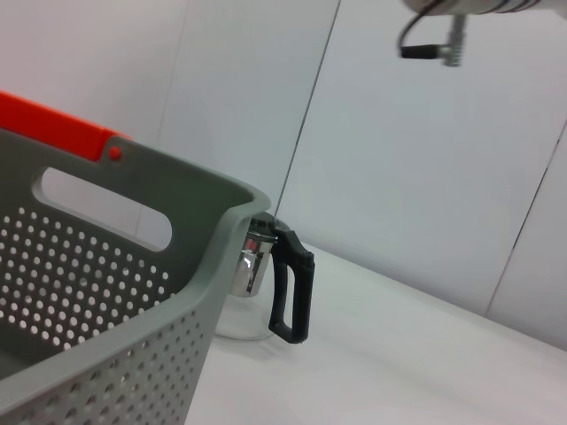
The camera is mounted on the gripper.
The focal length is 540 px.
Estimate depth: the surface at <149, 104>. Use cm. approximately 56.7cm
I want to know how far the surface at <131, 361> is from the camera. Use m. approximately 0.213m
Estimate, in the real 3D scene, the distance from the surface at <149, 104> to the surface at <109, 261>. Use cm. approximately 25.1cm
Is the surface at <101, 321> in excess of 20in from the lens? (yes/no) no
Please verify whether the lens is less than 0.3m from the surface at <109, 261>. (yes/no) no
